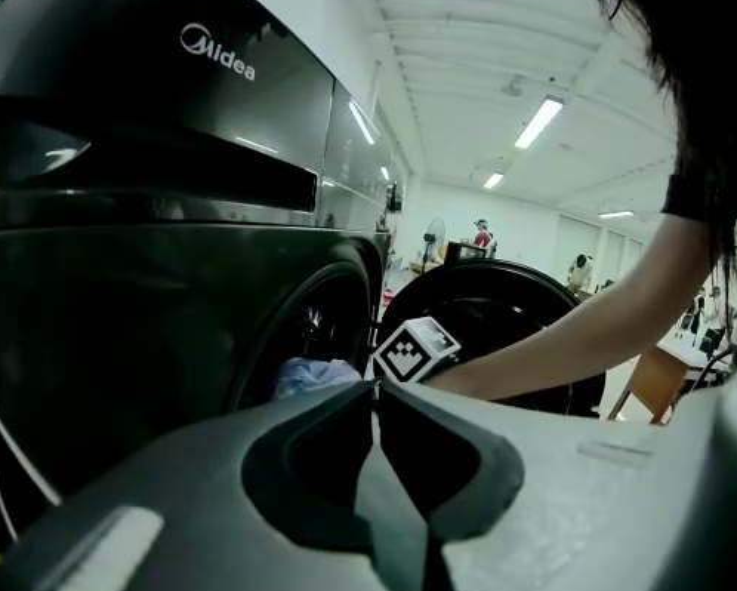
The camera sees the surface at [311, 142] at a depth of 0.14 m.
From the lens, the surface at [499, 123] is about 2.27 m away.
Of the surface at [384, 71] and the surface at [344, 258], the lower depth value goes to the surface at [344, 258].
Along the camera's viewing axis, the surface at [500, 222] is 4.64 m out.
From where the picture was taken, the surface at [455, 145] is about 3.38 m away.
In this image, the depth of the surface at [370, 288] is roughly 0.45 m.
